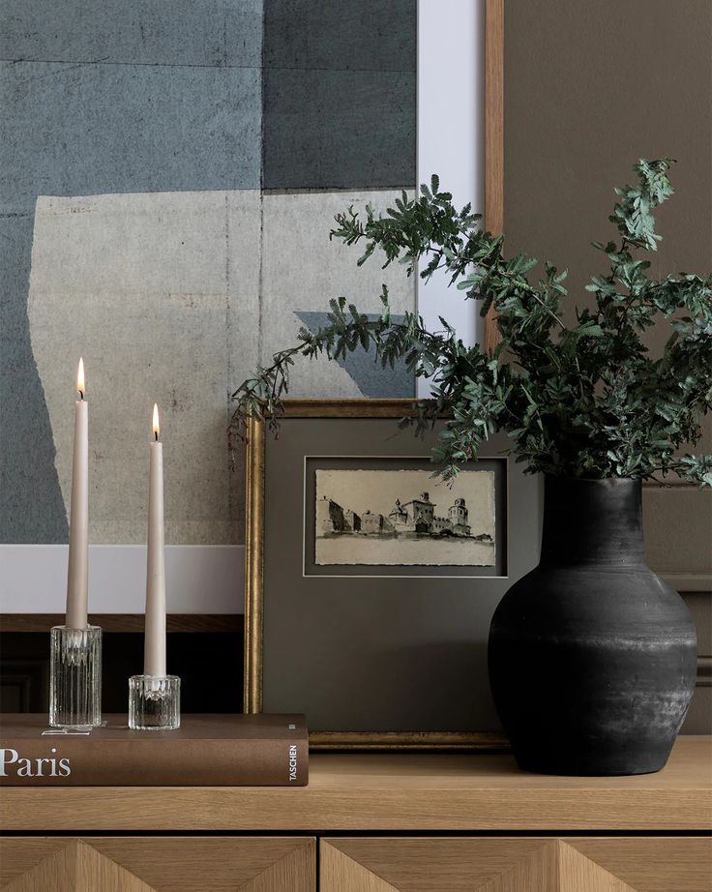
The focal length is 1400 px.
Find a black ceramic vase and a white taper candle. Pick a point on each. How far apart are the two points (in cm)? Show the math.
Black ceramic vase: pixel (593, 642), depth: about 131.3 cm
White taper candle: pixel (78, 515), depth: about 135.5 cm
Gap in the image plane: about 50.5 cm
Depth gap = 135.5 - 131.3 = 4.2 cm
Total distance = sqrt(gap in the image plane^2 + depth gap^2) = sqrt(50.5^2 + 4.2^2) = 50.7 cm
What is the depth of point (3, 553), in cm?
159.7
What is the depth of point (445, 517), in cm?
154.2
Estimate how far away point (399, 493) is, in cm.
154.0
